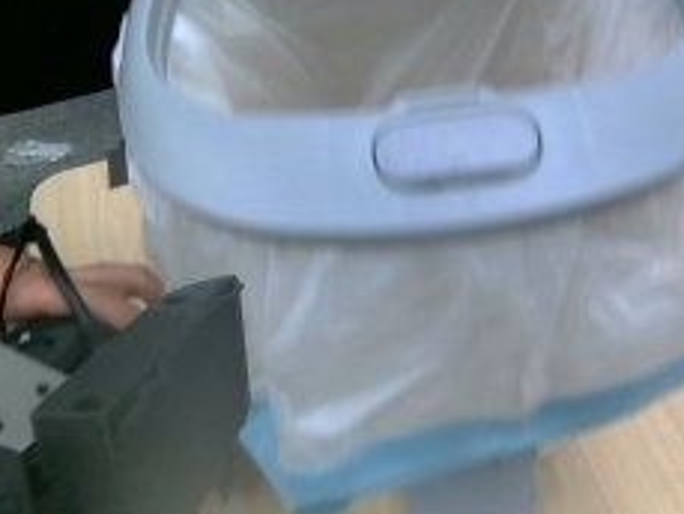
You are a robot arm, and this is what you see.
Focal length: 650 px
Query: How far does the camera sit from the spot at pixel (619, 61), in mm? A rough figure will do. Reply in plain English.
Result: 251 millimeters, roughly.
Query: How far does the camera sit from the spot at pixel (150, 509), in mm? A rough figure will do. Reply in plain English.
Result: 69 millimeters, roughly.
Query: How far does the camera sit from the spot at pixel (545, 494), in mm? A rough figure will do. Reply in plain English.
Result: 339 millimeters, roughly.
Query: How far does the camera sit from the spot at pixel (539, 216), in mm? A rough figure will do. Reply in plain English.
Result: 149 millimeters, roughly.
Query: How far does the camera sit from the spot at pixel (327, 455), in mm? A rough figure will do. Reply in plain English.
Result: 205 millimeters, roughly.
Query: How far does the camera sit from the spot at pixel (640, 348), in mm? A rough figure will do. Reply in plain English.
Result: 182 millimeters, roughly.
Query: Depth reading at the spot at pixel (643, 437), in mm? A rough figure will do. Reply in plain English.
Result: Estimated at 348 millimeters.
